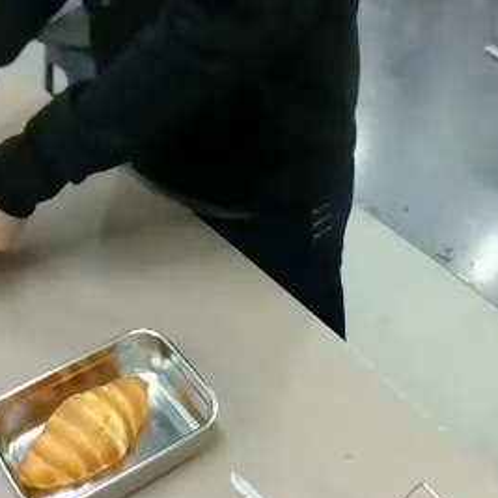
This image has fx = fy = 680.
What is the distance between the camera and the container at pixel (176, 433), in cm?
61.2 centimetres

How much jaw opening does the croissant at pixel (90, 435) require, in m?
0.071 metres

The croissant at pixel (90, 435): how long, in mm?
118 millimetres

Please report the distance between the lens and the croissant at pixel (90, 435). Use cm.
56.4 centimetres

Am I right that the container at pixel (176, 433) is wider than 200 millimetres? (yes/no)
no

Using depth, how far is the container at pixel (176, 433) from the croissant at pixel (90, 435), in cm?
8.6 centimetres

